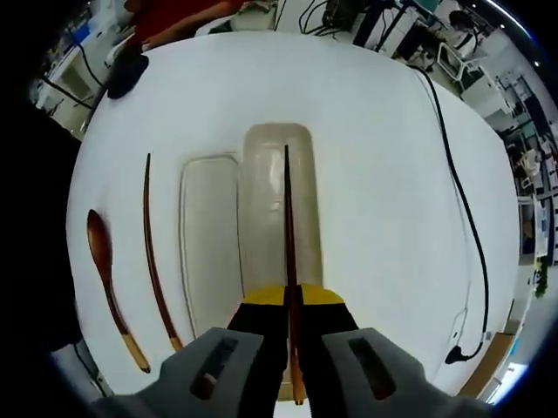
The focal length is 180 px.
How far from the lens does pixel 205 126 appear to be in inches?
6.02

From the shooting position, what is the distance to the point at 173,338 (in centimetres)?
11.1

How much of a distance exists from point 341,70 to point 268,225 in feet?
0.710

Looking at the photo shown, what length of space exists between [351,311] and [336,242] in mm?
66

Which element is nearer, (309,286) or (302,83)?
(309,286)

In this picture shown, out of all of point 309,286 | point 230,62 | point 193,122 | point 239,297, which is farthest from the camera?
point 230,62

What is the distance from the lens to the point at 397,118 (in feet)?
0.604

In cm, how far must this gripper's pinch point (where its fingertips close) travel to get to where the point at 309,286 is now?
3.0

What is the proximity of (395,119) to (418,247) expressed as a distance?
0.154m

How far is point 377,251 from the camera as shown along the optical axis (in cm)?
14.9

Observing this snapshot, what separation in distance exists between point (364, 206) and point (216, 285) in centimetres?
14.2

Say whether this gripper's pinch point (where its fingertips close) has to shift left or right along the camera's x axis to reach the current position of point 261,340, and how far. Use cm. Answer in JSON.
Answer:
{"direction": "left", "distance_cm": 2.1}

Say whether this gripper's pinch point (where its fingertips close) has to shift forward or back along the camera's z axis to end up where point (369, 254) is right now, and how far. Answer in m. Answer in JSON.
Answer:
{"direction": "forward", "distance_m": 0.020}

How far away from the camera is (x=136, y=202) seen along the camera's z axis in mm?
132

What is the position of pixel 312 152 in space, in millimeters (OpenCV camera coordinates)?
(22, -46, 159)

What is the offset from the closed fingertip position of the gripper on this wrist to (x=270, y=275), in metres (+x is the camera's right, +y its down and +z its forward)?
(-0.024, -0.001, 0.005)

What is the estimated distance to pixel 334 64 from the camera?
190 mm

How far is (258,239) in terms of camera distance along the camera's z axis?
137mm

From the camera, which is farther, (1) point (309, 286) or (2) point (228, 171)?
(2) point (228, 171)

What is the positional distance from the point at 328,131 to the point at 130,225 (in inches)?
8.38

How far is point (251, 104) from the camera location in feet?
0.533

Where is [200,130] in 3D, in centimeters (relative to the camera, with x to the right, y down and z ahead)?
(-8.3, -7.1, 15.1)

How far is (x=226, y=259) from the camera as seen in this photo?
132mm

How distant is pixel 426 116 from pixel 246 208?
28.7 centimetres

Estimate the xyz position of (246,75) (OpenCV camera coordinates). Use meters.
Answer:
(-0.047, -0.148, 0.170)

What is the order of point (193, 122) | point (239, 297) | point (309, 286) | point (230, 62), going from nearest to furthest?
1. point (309, 286)
2. point (239, 297)
3. point (193, 122)
4. point (230, 62)

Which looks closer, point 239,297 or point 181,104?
point 239,297
